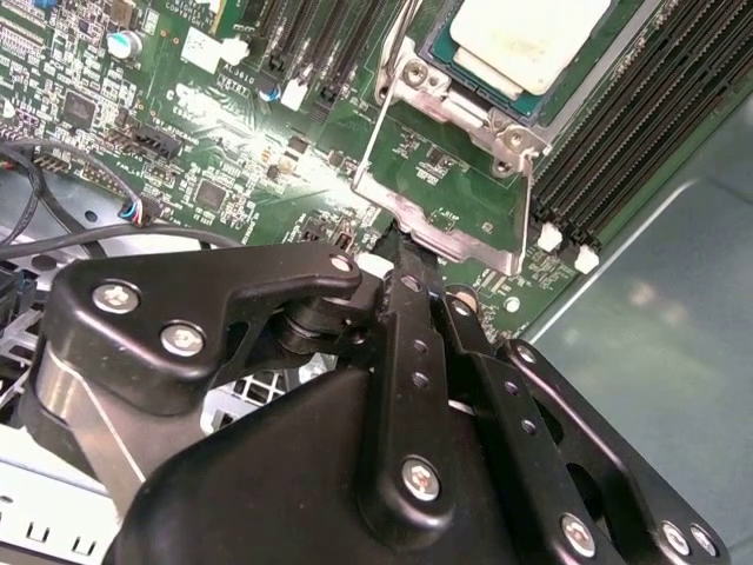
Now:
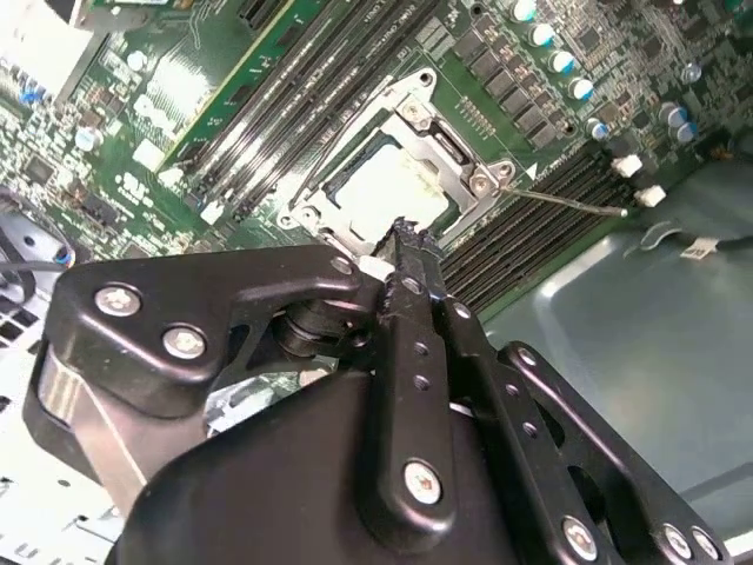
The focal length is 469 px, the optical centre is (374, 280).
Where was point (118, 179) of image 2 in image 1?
[170, 95]
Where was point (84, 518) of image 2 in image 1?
hidden
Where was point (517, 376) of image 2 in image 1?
on the gripper
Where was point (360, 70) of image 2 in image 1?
out of view
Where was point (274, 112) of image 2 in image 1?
out of view
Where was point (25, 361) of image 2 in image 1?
hidden
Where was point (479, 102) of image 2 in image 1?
out of view
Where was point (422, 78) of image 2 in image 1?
out of view
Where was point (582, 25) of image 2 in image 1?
out of view
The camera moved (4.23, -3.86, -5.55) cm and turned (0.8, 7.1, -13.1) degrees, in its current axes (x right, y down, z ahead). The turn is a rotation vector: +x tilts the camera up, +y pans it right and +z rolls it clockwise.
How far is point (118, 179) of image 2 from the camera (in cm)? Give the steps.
Match in image 1: (170, 95)
Lens distortion: small
With the camera's turn undone = (170, 95) rotated by (-0.8, -7.1, 13.1) degrees = (149, 42)
Disparity in y = 42 - 179 = -137 px
Pixels from centre = 42 - 280 = -238 px
Depth = (focal length * move down - pixels from centre * move ahead) / disparity = (469 * (-3.86) - (-238) * (-5.55)) / (-137) = (-1810.34 - 1320.9) / (-137) = -3131.24 / (-137) = 22.9 cm
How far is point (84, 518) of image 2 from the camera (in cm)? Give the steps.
Match in image 1: hidden, so can't triangulate
Depth by eye ≈ 23.6 cm
